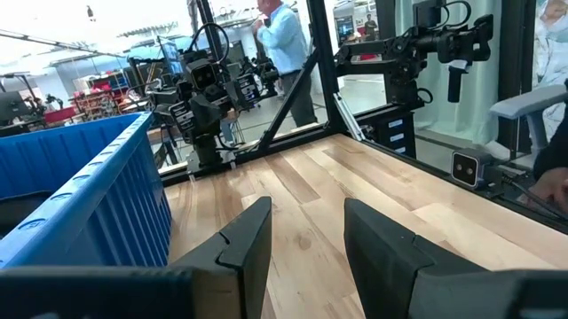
Homework: in the wrist camera image, how far above or below the gripper axis is the bin at pixel <99, 224>?
A: up by 6 cm B: down by 6 cm
Answer: B
Test item: indicate whether the bin at pixel <99, 224> is located left or right of the gripper.
A: left B: right
Answer: A
In the direction the gripper is pointing, how far off is the bin at pixel <99, 224>?
A: 3 cm B: 5 cm C: 8 cm
Answer: C
